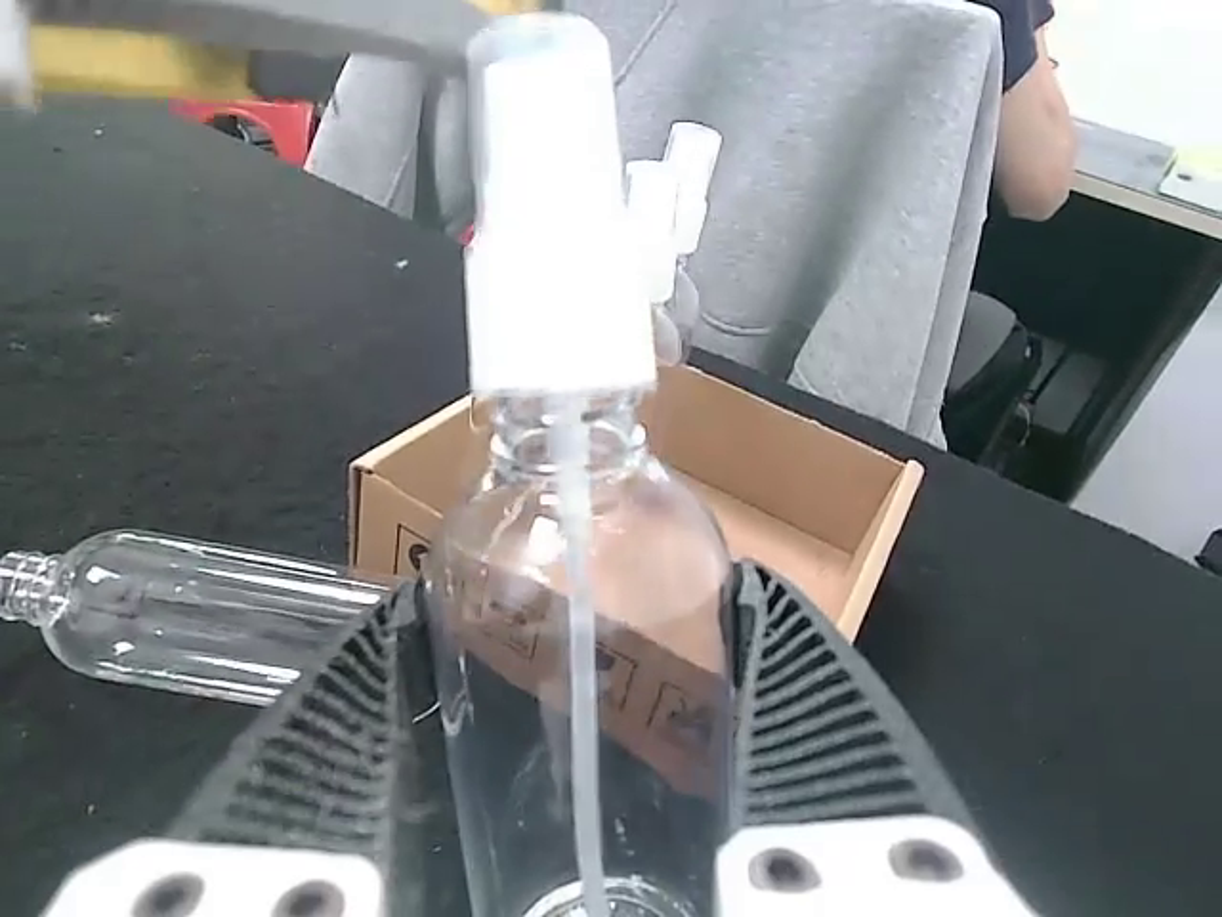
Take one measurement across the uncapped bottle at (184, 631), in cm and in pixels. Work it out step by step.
Real size ≈ 4.1 cm
Endpoints: (173, 693), (200, 542)
Apparent size = √((200 - 173)² + (693 - 542)²) = 153 px
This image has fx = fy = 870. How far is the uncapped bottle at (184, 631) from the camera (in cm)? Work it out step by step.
Distance from the camera = focal length · real size / apparent size = 870 · 4.1 / 153 = 23.3 cm
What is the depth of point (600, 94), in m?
0.108
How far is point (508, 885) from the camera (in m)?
0.124
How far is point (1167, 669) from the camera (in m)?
0.346
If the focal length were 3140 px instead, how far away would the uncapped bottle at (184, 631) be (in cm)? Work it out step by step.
Distance from the camera = focal length · real size / apparent size = 3140 · 4.1 / 153 = 84.1 cm
